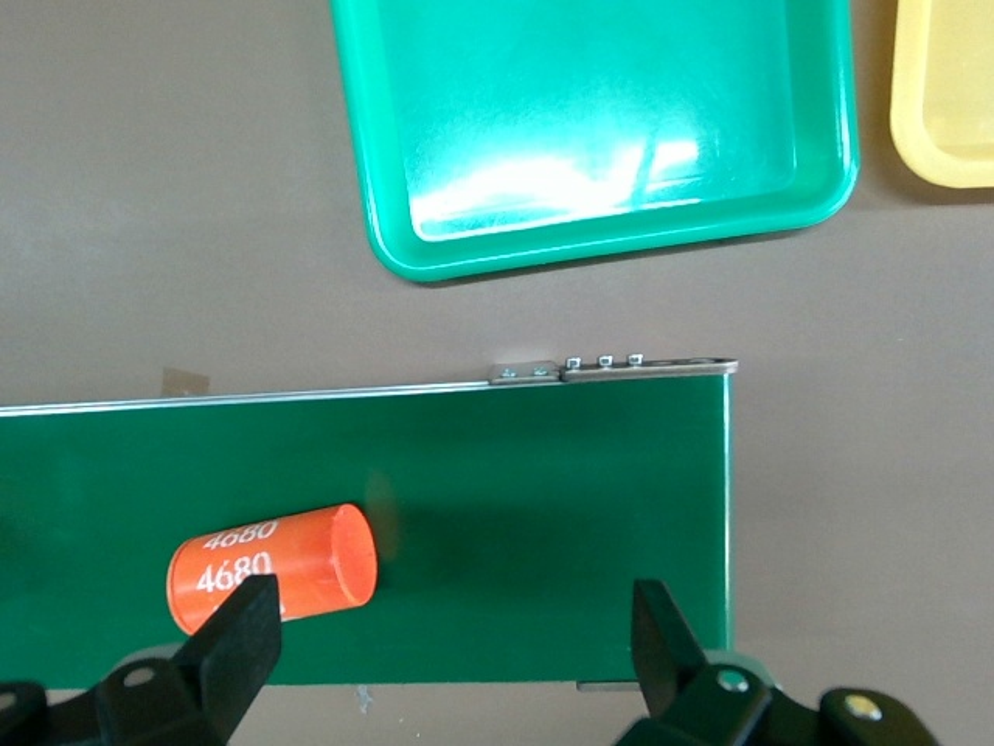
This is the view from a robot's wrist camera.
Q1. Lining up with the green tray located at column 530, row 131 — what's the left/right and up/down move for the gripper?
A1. right 29 millimeters; up 173 millimeters

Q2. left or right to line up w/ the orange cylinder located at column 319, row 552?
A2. left

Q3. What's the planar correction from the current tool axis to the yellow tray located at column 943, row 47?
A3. right 239 millimeters; up 210 millimeters

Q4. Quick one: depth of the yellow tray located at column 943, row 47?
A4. around 305 millimeters

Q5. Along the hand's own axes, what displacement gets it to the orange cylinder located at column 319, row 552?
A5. left 67 millimeters; down 28 millimeters; forward 95 millimeters

